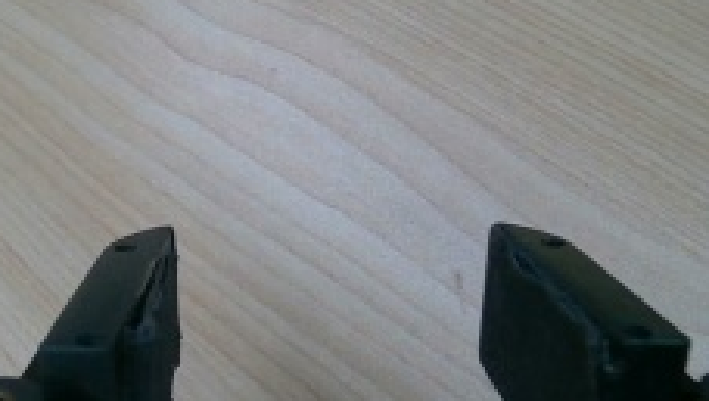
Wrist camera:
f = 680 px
Please tell me whether the point at (191, 284) or the point at (119, 76) is farther from the camera.
point at (119, 76)

Can you estimate how far the point at (119, 76) is from the point at (191, 284) in centimetres? Round it. Digits only.
7

Camera-to-point at (262, 82) range in centimetres? Round it. Digits only.
19

distance from the point at (262, 82) to the point at (704, 216) in centimetres? Round it. Digits only.
11

How far into the scene is the point at (704, 216), counting from the camera in centimetres? Round it. Digits only.
17

Is the point at (505, 191) in excess of 8 cm from the lens? Answer yes or no.
Yes

Along the viewing direction, how far away is the point at (91, 79) in centimetres? Round it. Digits only.
18

